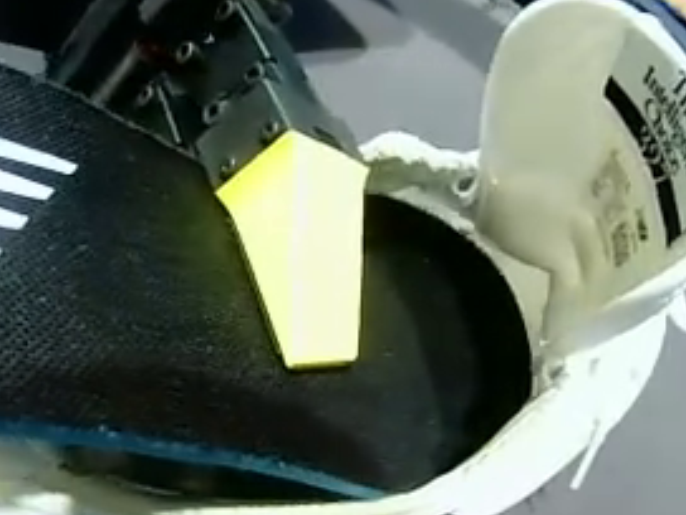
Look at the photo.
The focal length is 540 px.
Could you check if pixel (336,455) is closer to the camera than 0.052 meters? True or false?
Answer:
False.
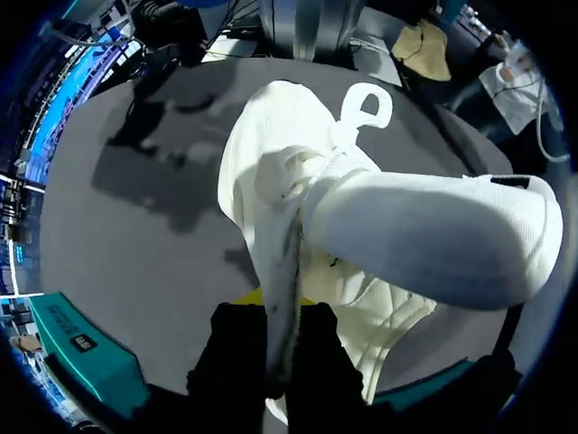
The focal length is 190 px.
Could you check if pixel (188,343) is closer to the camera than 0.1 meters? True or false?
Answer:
False.
